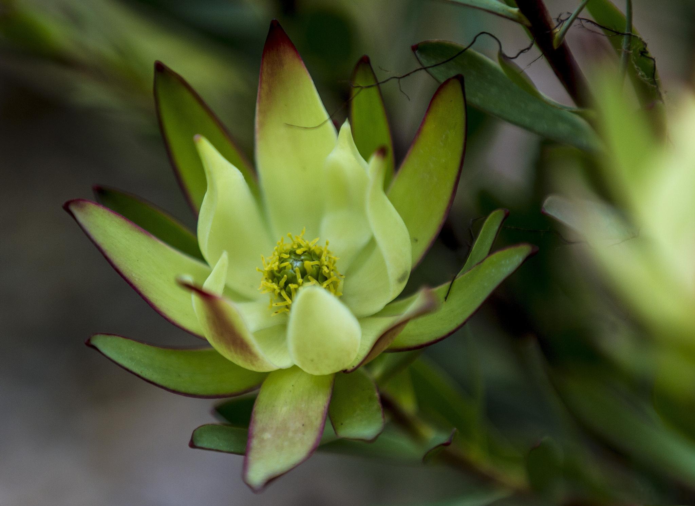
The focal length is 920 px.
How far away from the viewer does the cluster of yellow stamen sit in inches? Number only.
7.8
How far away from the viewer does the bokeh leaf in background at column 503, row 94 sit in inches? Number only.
6.6
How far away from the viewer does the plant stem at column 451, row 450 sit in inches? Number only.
8.2
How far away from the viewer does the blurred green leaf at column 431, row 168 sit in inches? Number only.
6.8
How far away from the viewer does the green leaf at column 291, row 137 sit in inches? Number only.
7.3
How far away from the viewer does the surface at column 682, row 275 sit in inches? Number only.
4.9
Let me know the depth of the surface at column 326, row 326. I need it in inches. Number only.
6.2
